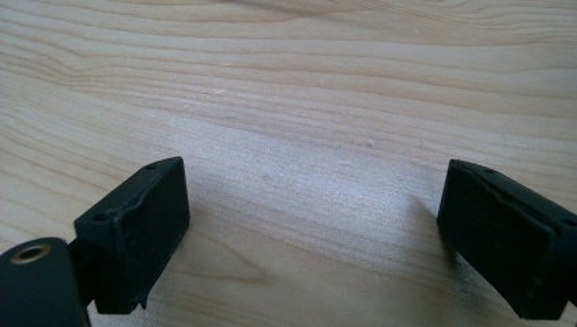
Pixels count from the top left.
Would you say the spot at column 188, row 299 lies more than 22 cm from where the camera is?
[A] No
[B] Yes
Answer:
A
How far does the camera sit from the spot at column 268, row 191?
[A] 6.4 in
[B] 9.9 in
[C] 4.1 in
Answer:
C
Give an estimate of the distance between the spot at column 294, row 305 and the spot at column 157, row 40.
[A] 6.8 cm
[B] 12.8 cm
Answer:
B
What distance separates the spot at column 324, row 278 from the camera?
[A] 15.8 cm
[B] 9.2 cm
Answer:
B
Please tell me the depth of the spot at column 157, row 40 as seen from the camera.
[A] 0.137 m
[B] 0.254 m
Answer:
A
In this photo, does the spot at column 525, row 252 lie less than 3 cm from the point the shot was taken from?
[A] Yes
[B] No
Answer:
B
